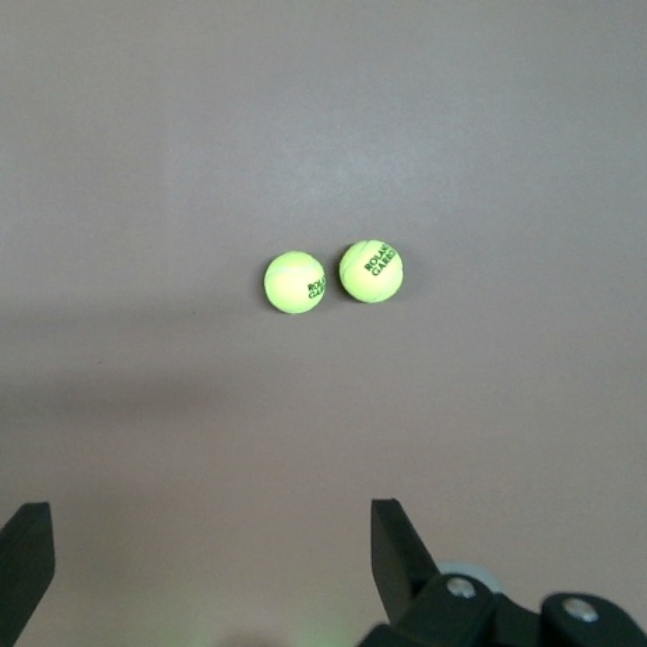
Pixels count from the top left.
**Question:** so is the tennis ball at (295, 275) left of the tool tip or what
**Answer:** no

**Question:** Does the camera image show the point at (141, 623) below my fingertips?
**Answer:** yes

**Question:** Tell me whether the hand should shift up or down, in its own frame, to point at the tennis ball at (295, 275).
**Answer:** up

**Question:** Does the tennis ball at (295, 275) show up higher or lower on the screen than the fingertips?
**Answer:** higher

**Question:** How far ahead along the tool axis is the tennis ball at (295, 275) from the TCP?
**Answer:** roughly 16.6in

